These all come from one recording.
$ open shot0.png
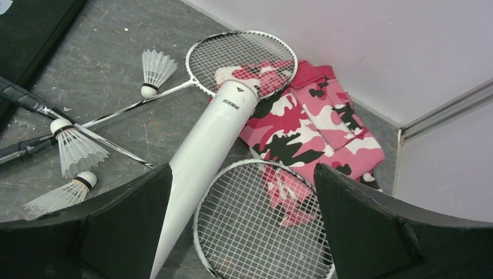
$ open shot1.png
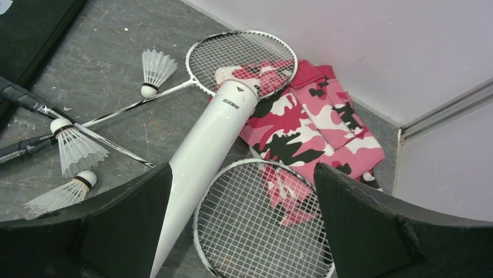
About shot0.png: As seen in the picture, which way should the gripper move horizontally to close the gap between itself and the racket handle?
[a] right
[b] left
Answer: b
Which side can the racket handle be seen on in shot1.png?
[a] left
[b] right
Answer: a
